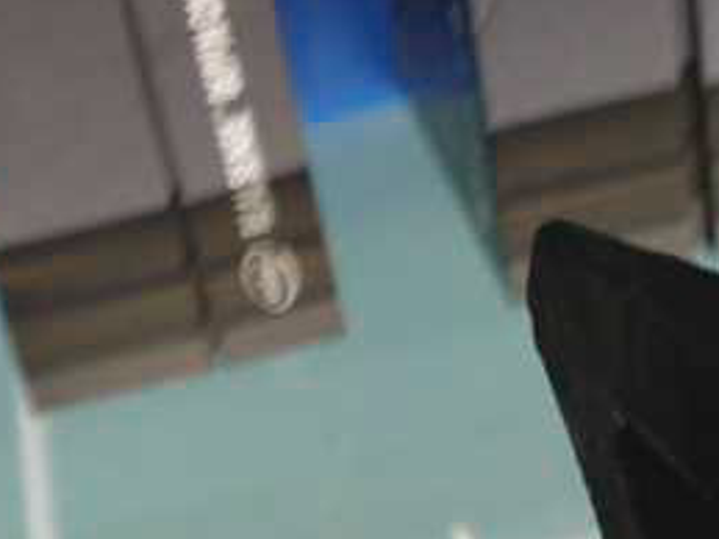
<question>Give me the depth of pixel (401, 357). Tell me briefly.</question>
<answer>Measured from the camera, pixel (401, 357) is 29.0 centimeters away.</answer>
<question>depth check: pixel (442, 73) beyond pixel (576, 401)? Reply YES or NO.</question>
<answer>YES</answer>
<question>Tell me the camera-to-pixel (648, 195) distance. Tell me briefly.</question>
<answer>Along the camera's viewing axis, pixel (648, 195) is 28.2 centimeters out.</answer>
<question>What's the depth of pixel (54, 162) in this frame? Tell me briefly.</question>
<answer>The camera sees pixel (54, 162) at a depth of 25.9 centimeters.</answer>
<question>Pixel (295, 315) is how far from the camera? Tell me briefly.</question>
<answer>Seen from the camera, pixel (295, 315) lies at a depth of 27.9 centimeters.</answer>
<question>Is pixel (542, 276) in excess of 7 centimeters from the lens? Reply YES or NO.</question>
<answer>YES</answer>
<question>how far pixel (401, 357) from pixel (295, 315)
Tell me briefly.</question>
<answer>The segment joining pixel (401, 357) and pixel (295, 315) has a length of 2.1 centimeters.</answer>
